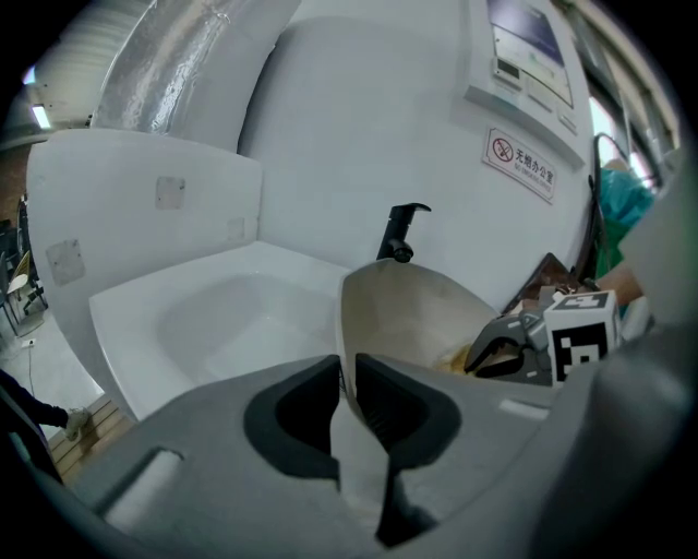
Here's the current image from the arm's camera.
### is pixel (227, 185) further away than 20in from cam
(yes/no)
no

### How far off is pixel (227, 185) from pixel (194, 290)? Give it in inches. Tell me briefly.
roughly 10.6in

### What's the distance from my viewpoint to pixel (194, 290)? Give it in inches. Tell me briefly.
The depth is 7.7in.

### How far back from the lens is pixel (432, 310)? Give it in inches. Tell me briefly.
The depth is 10.3in.

### From this vantage point, how far off is pixel (322, 266)? Give it in inches. Tell me briefly.
Close to 15.6in.

